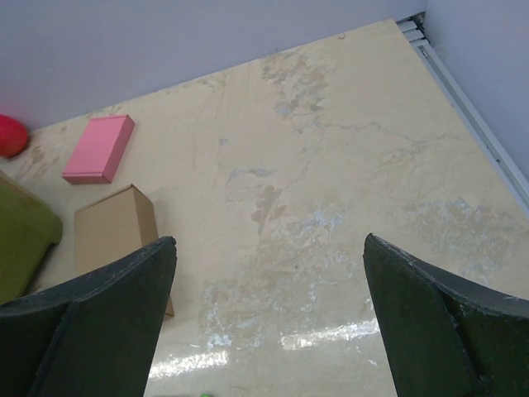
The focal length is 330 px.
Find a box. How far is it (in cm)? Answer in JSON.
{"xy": [94, 160], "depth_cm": 52.6}
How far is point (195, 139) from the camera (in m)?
0.54
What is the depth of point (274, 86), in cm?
55.6
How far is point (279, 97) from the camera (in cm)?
54.0
